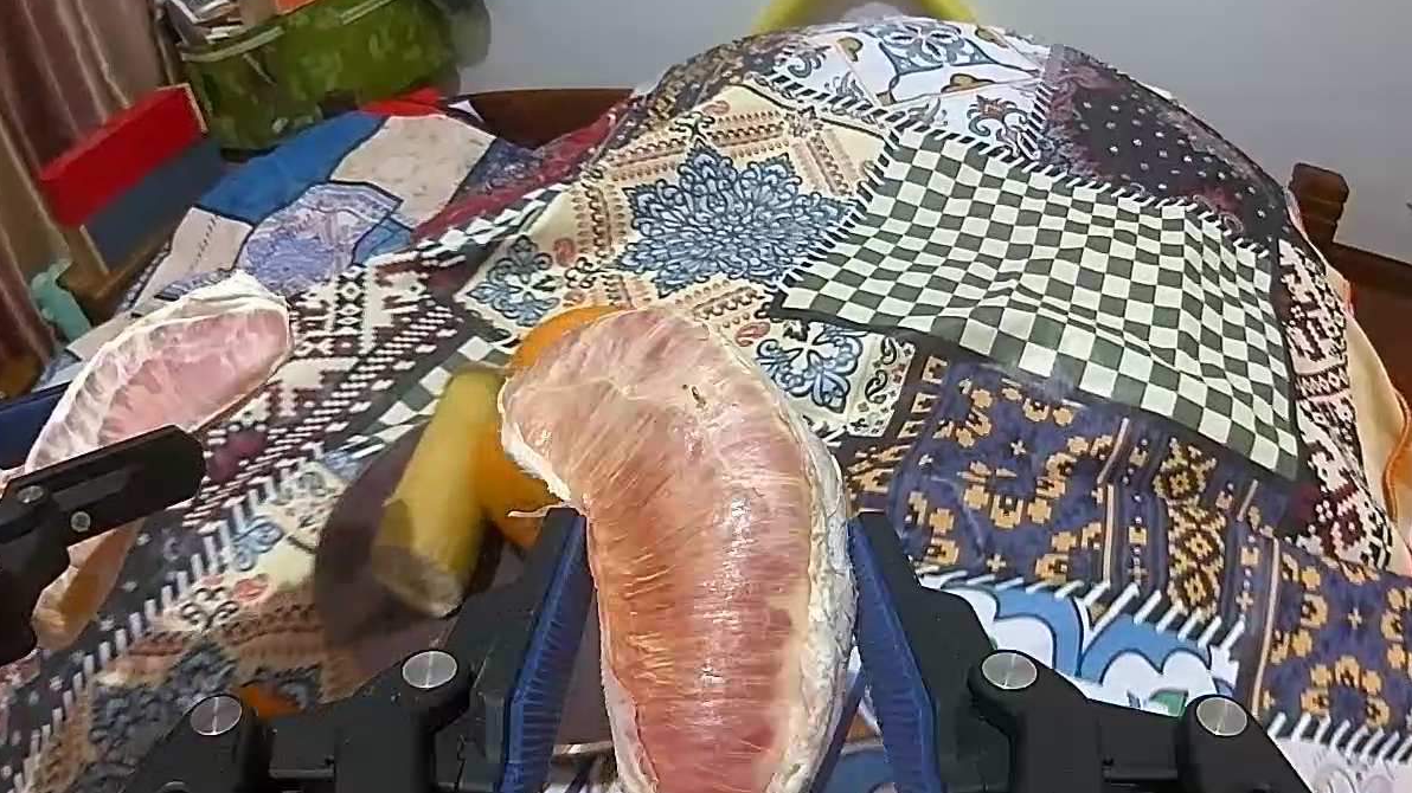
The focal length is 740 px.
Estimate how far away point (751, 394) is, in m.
0.122
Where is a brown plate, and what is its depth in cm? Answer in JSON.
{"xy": [373, 631], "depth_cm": 22.1}
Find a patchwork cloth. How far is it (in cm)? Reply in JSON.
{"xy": [1123, 300], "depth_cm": 33.7}
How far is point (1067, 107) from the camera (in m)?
0.450
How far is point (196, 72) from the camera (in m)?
1.351
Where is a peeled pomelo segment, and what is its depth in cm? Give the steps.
Pixel: (708, 497)
Edge pixels: (599, 609), (841, 526)
Span in pixels = √((841 - 599)² + (609 - 526)²) = 256 px
Real span ≈ 3.9 cm
Distance from the camera = focal length · real span / span in pixels = 740 · 3.9 / 256 = 11.3 cm
